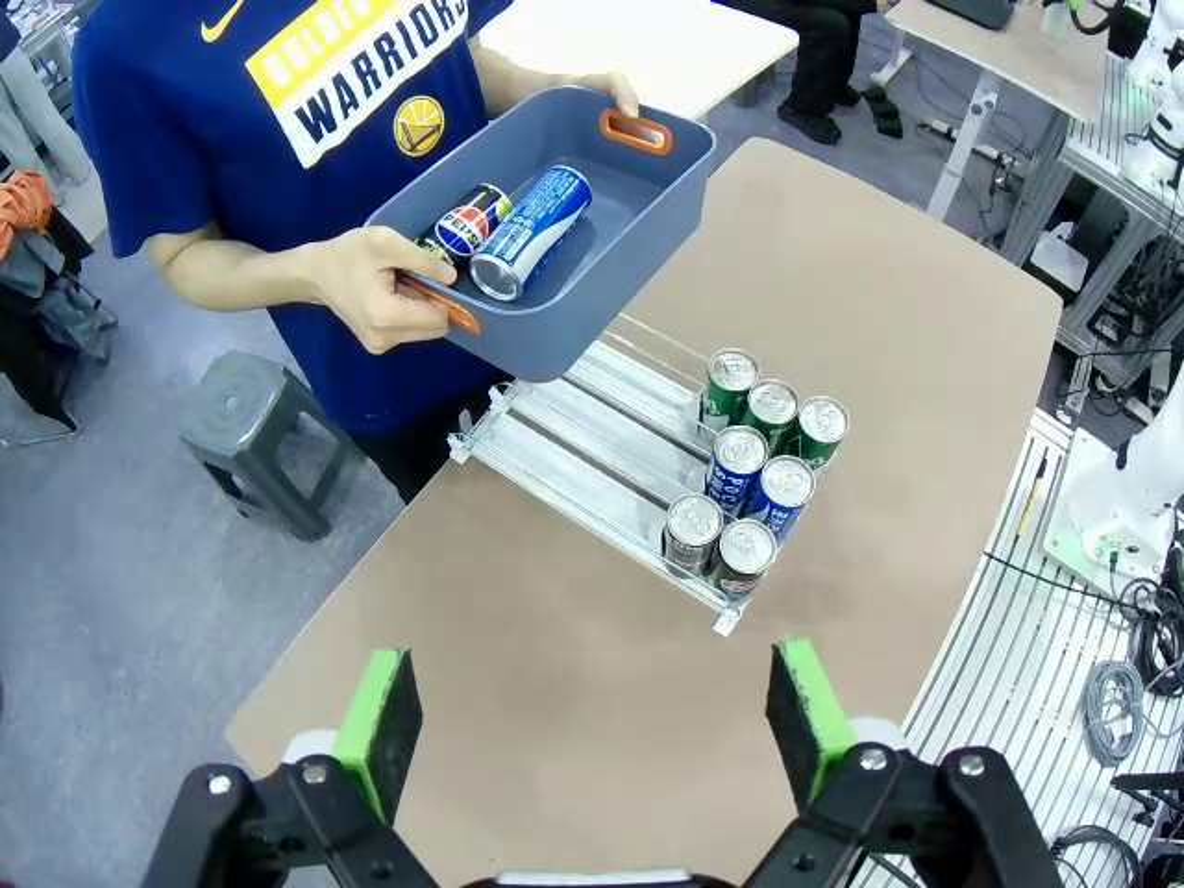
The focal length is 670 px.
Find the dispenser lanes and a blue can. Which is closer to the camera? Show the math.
Dispenser lanes: at (574, 433), depth ≈ 78.3 cm
Blue can: at (531, 202), depth ≈ 54.0 cm
Depths: 54.0 < 78.3
Answer: blue can
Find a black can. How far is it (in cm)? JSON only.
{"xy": [474, 217], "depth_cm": 53.5}
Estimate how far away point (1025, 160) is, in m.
2.34
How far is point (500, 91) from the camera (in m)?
0.66
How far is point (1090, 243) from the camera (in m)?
1.72
